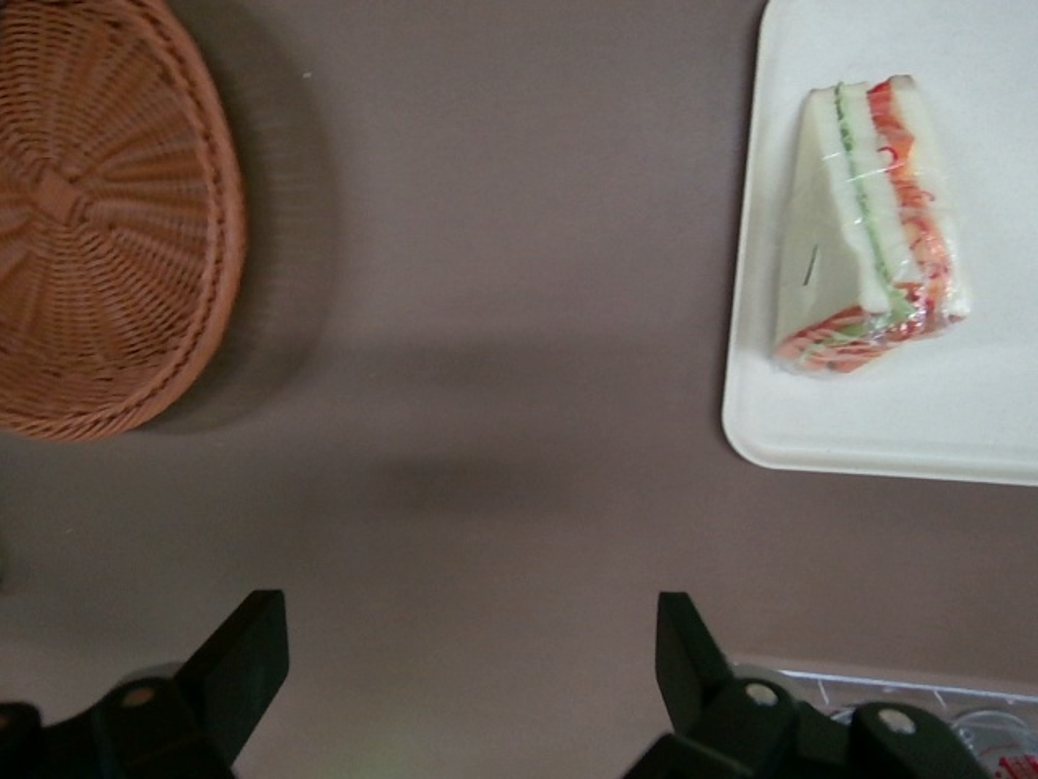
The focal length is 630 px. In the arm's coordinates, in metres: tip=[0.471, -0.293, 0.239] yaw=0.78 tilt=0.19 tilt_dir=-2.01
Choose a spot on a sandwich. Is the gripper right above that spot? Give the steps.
Sandwich: at (868, 228)
Spot straight below the gripper: (567, 397)
Offset right in the image ≈ 0.133 m
Offset up in the image ≈ 0.096 m
Image right, in the arm's axes = (cos(yaw), sin(yaw)) = (cos(0.78), sin(0.78)) = (0.711, 0.703)
Image up, in the arm's axes = (-sin(yaw), cos(yaw)) = (-0.703, 0.711)
Move = offset right · image right + offset up · image up = 0.133 · (0.711, 0.703) + 0.096 · (-0.703, 0.711) = (0.027, 0.162) m
Goal = tip + move = (0.471, -0.293) + (0.027, 0.162) = (0.498, -0.131) m
Length of the move = √(0.027² + 0.162²) = 0.164 m
Lined up (within 0.02 m)? 0.164 ≥ 0.02, so no
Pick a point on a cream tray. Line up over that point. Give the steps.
Cream tray: at (909, 440)
Spot straight below the gripper: (567, 397)
Offset right in the image ≈ 0.197 m
Offset up in the image ≈ -0.019 m
Image right, in the arm's axes = (cos(yaw), sin(yaw)) = (cos(0.78), sin(0.78)) = (0.711, 0.703)
Image up, in the arm's axes = (-sin(yaw), cos(yaw)) = (-0.703, 0.711)
Move = offset right · image right + offset up · image up = 0.197 · (0.711, 0.703) + (-0.019) · (-0.703, 0.711) = (0.153, 0.125) m
Goal = tip + move = (0.471, -0.293) + (0.153, 0.125) = (0.624, -0.168) m
Length of the move = √(0.153² + 0.125²) = 0.198 m
Lined up before the move (within 0.02 m)? 0.198 ≥ 0.02, so no
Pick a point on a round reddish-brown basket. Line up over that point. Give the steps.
Round reddish-brown basket: at (98, 213)
Spot straight below the gripper: (567, 397)
Offset right in the image ≈ -0.293 m
Offset up in the image ≈ 0.114 m
Image right, in the arm's axes = (cos(yaw), sin(yaw)) = (cos(0.78), sin(0.78)) = (0.711, 0.703)
Image up, in the arm's axes = (-sin(yaw), cos(yaw)) = (-0.703, 0.711)
Move = offset right · image right + offset up · image up = -0.293 · (0.711, 0.703) + 0.114 · (-0.703, 0.711) = (-0.288, -0.125) m
Goal = tip + move = (0.471, -0.293) + (-0.288, -0.125) = (0.183, -0.418) m
Length of the move = √((-0.288)² + (-0.125)²) = 0.314 m
Lined up before the move (within 0.02 m)? 0.314 ≥ 0.02, so no
